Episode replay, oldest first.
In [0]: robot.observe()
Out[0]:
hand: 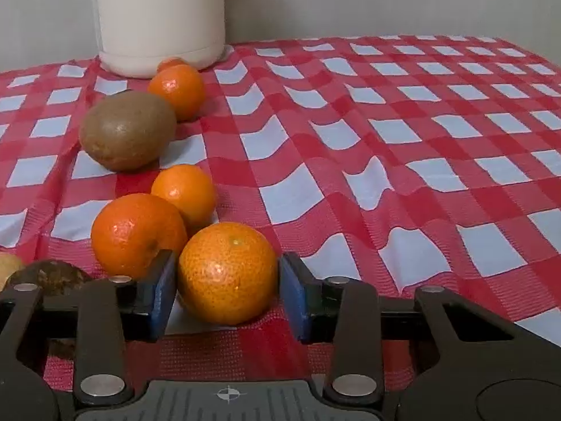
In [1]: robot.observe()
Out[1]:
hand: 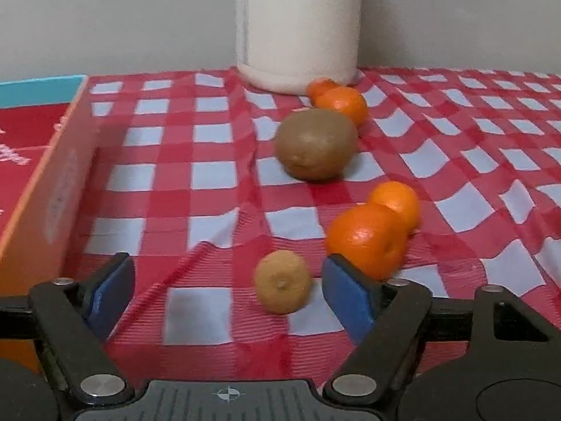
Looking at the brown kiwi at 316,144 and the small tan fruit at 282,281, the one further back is the brown kiwi.
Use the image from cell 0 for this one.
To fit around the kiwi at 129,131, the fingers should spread six centimetres.
